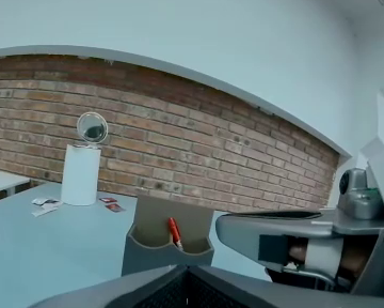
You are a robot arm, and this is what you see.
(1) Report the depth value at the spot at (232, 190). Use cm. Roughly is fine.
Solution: The depth is 92 centimeters.
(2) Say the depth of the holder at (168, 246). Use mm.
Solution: Approximately 234 millimeters.
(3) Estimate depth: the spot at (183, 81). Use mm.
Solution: Close to 851 millimeters.
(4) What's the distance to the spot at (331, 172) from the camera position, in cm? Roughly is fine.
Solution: Around 117 centimeters.
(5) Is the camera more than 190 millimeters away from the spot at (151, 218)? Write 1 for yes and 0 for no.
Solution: 1
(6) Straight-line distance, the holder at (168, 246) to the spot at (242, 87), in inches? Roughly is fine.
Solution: The distance is about 31 inches.
